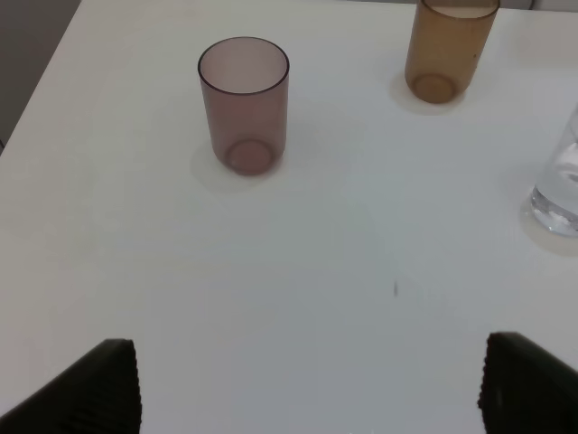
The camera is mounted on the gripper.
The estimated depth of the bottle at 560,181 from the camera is 40 centimeters.
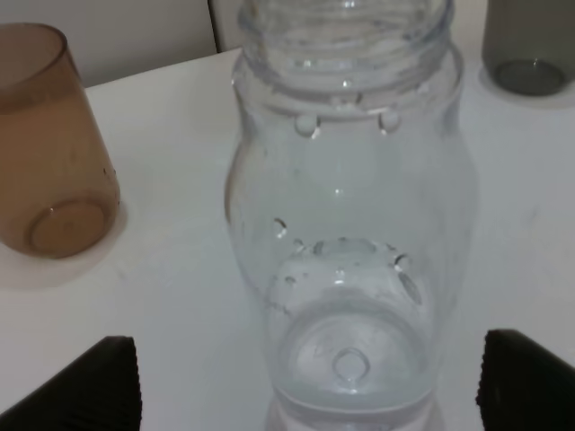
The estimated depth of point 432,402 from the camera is 18 centimeters.
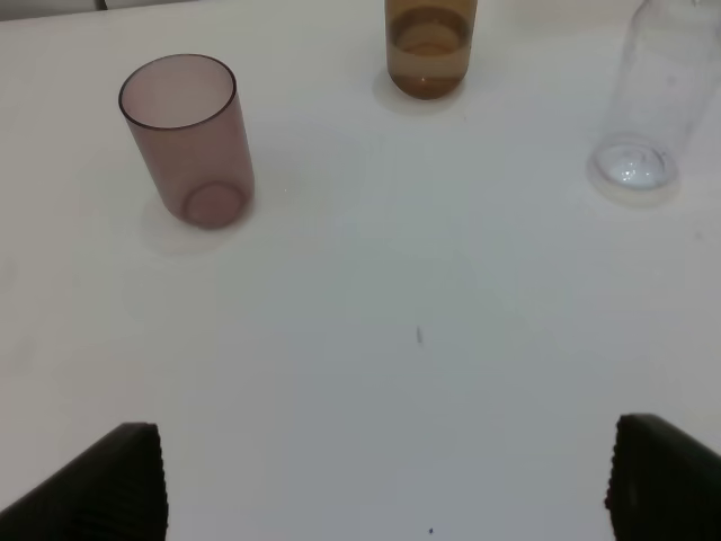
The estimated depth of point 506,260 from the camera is 42 centimeters.
